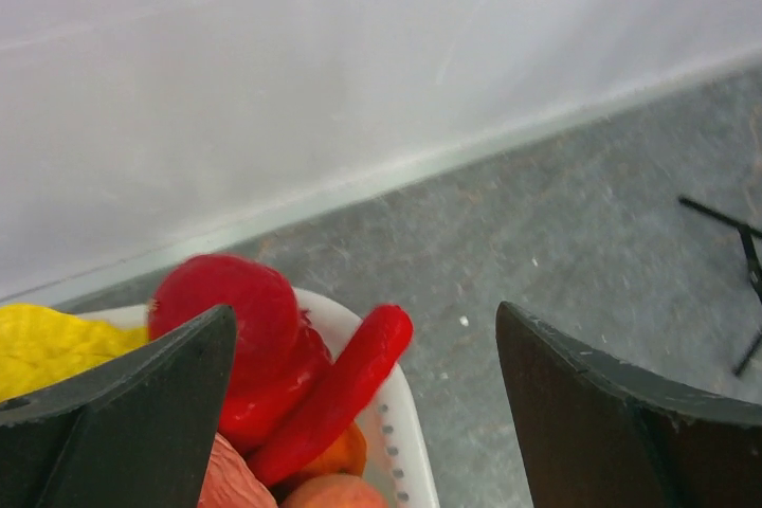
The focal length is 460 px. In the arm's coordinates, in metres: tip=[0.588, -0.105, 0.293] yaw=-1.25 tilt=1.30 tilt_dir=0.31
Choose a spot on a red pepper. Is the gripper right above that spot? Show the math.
Red pepper: pixel (342, 394)
Going straight down, the gripper lands at: (357, 366)
Error right in the image ≈ -0.009 m
Error up in the image ≈ -0.013 m
Image right, in the arm's axes = (cos(yaw), sin(yaw)) = (cos(-1.25), sin(-1.25)) = (0.315, -0.949)
Image up, in the arm's axes = (-sin(yaw), cos(yaw)) = (0.949, 0.315)
Move = error right × image right + error up × image up = -0.009 × (0.315, -0.949) + (-0.013) × (0.949, 0.315) = (-0.015, 0.004) m
Target = tip + move = (0.588, -0.105) + (-0.015, 0.004) = (0.573, -0.101) m
Length of the move = √((-0.015)² + 0.004²) = 0.016 m
Lined up (within 0.02 m)? 0.016 < 0.02, so yes
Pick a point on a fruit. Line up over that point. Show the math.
Fruit: pixel (218, 279)
Going straight down, the gripper lands at: (357, 366)
Error right in the image ≈ -0.067 m
Error up in the image ≈ 0.033 m
Image right, in the arm's axes = (cos(yaw), sin(yaw)) = (cos(-1.25), sin(-1.25)) = (0.315, -0.949)
Image up, in the arm's axes = (-sin(yaw), cos(yaw)) = (0.949, 0.315)
Move = error right × image right + error up × image up = -0.067 × (0.315, -0.949) + 0.033 × (0.949, 0.315) = (0.010, 0.074) m
Target = tip + move = (0.588, -0.105) + (0.010, 0.074) = (0.598, -0.031) m
Length of the move = √(0.010² + 0.074²) = 0.075 m
Lined up to begin with (within 0.02 m)? 0.075 ≥ 0.02, so no
